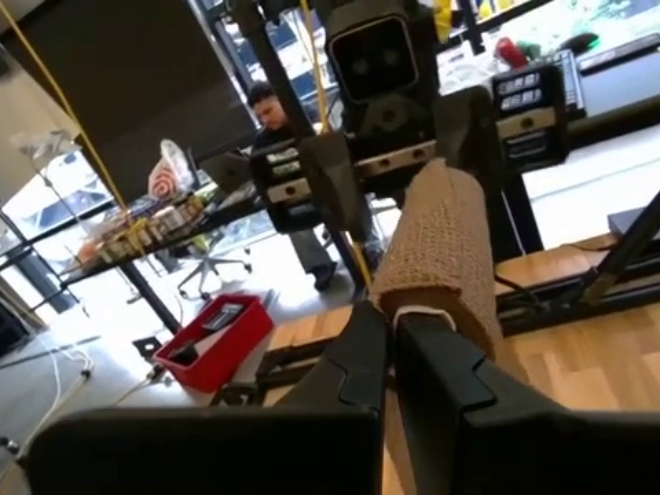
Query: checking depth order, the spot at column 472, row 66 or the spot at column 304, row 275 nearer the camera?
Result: Looks like the spot at column 472, row 66.
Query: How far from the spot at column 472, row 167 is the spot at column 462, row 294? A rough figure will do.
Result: Estimated: 0.15 m.
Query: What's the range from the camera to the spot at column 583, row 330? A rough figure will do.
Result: The depth is 0.55 m.
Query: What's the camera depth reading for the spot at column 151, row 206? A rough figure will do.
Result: Somewhere near 2.47 m.
